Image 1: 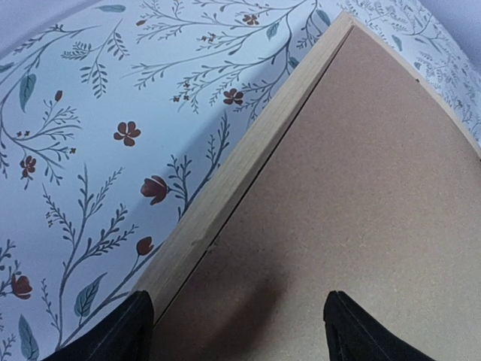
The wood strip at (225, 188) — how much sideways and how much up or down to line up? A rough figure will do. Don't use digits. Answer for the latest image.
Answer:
left: one centimetre, up: three centimetres
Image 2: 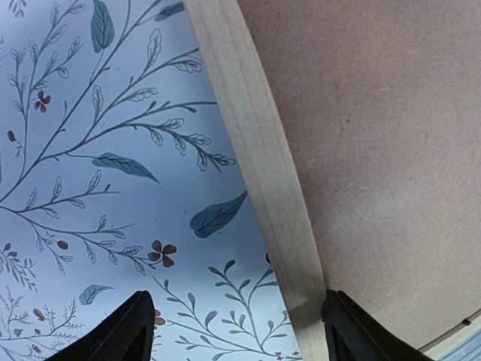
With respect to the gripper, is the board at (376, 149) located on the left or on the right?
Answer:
right
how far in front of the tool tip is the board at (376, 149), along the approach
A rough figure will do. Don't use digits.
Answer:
three centimetres
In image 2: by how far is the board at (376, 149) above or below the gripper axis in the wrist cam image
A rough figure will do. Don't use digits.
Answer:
up: six centimetres
